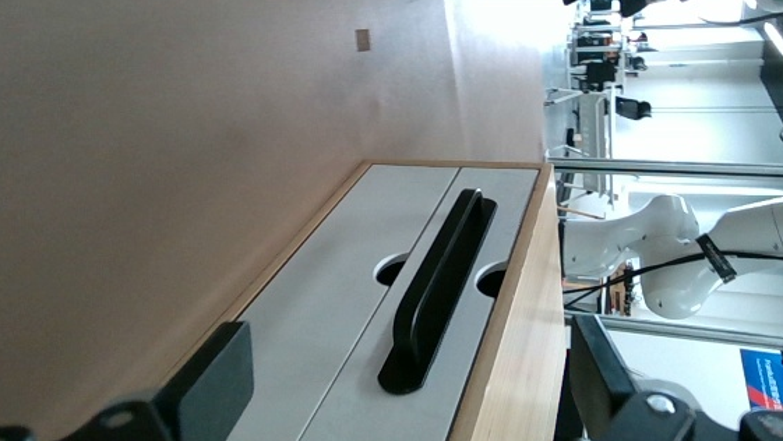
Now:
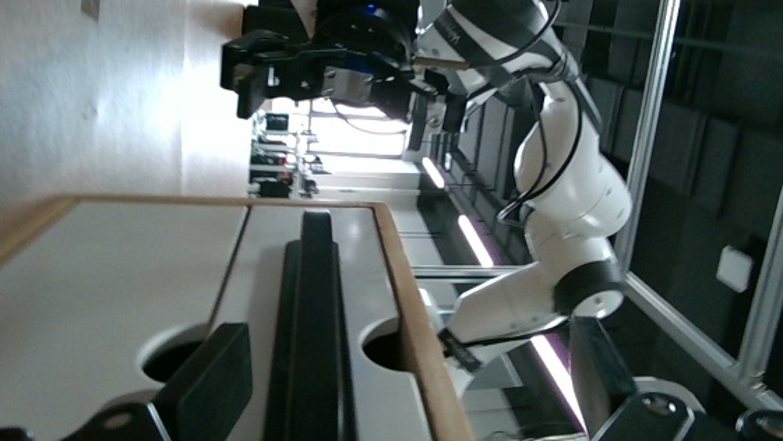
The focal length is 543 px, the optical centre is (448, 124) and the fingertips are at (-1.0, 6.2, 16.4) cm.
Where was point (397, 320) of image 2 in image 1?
[507, 263]
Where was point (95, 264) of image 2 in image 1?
[370, 211]
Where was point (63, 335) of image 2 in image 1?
[349, 254]
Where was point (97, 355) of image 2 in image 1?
[359, 267]
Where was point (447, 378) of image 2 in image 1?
[510, 305]
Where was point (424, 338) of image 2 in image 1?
[513, 277]
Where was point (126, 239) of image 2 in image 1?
[387, 194]
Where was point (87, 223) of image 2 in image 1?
[373, 181]
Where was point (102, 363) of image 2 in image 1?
[361, 272]
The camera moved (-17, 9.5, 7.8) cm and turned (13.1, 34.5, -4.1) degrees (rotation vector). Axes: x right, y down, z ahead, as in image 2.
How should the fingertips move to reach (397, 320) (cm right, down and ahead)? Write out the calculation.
Match in image 1: (507, 263)
Lens distortion: small
Without the rotation = (507, 263) rotated by (-13.1, -34.5, 4.1) degrees = (123, 433)
Disparity in x = 123 − 397 = -274 px
Pixels from centre = 123 − 448 = -325 px
Depth = (focal length × move right − pixels from centre × move ahead) / disparity = (543 × (-17) − (-325) × 7.8) / (-274) = (-9231 − (-2535)) / (-274) = -6696 / (-274) = 24.4 cm
Right of the camera = (x − centre x) × depth / focal length = (397 − 448) × 24.4 / 543 = -2.3 cm
Down from the camera = (y − centre y) × depth / focal length = (320 − 124) × 24.4 / 543 = 8.8 cm
Offset = (right, down, depth) − fingertips = (-2.3, 8.8, 24.4) − (-1.0, 6.2, 16.4) = (-1.3, 2.6, 8.0) cm
Between the fingers? no
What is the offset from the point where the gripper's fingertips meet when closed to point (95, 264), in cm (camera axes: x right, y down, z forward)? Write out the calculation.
Match in image 1: (370, 211)
Lens distortion: small
Without the rotation = (370, 211) rotated by (-13.1, -34.5, 4.1) degrees = (-98, 385)
Disparity in x = -98 − 95 = -193 px
Pixels from centre = -98 − 448 = -546 px
Depth = (focal length × move right − pixels from centre × move ahead) / disparity = (543 × (-17) − (-546) × 7.8) / (-193) = (-9231 − (-4258.8)) / (-193) = -4972.2 / (-193) = 25.8 cm
Right of the camera ≈ -17.0 cm
Down from the camera ≈ 6.7 cm
Offset = (right, down, depth) − fingertips = (-17.0, 6.7, 25.8) − (-1.0, 6.2, 16.4) = (-16.0, 0.5, 9.4) cm
Between the fingers? no
